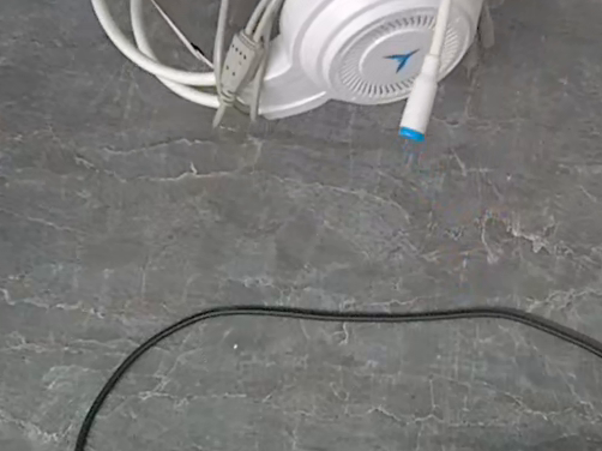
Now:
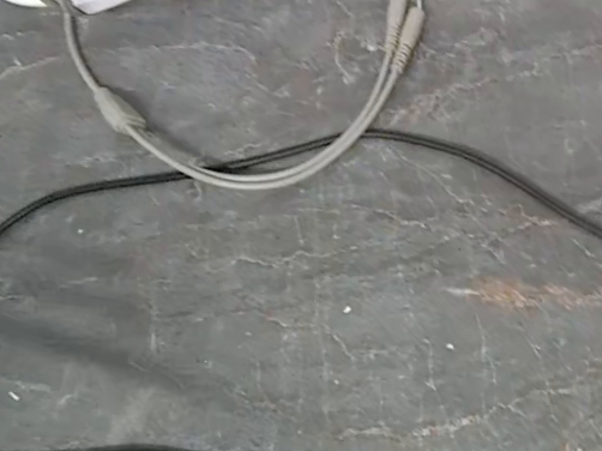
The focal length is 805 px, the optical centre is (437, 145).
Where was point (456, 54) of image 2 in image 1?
[592, 258]
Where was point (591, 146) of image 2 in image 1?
out of view
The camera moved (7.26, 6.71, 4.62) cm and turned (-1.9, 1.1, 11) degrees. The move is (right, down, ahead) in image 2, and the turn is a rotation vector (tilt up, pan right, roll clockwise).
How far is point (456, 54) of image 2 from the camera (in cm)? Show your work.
In image 1: (592, 258)
Lens distortion: small, but non-square pixels can throw off triangulation
Depth by eye ≈ 38.3 cm
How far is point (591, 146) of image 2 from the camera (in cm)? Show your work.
In image 1: out of view, so can't triangulate
Depth by eye ≈ 35.3 cm
